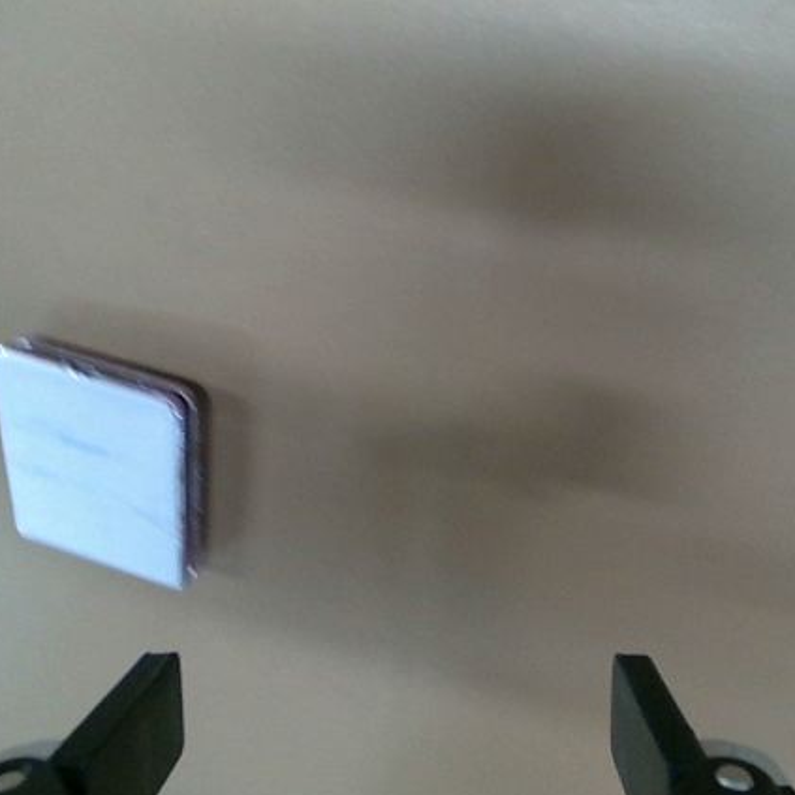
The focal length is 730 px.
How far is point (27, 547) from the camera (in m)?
0.313
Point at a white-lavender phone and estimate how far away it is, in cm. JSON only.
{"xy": [102, 465], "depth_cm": 26.7}
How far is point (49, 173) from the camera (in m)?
0.229
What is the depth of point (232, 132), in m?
0.211
